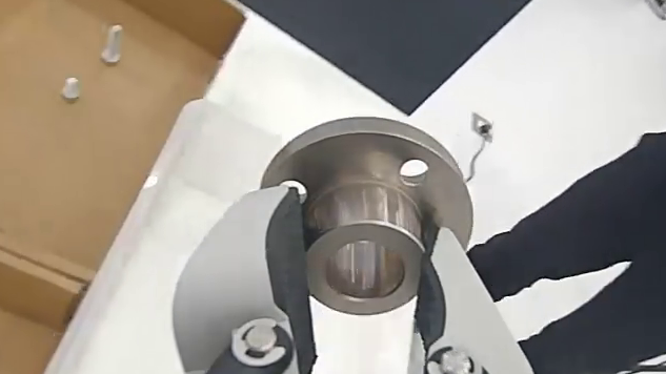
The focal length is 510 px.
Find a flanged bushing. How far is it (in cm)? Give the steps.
Location: (377, 167)
Opposite edges: (307, 240), (459, 170)
Span in pixels = sqrt((459 - 307)**2 + (240 - 170)**2) = 167 px
Physical span ~ 4.1 cm
Depth = focal length * physical span / span in pixels = 510 * 4.1 / 167 = 12.5 cm
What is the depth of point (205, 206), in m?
0.452
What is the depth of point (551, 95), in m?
2.789
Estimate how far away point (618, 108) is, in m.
3.326
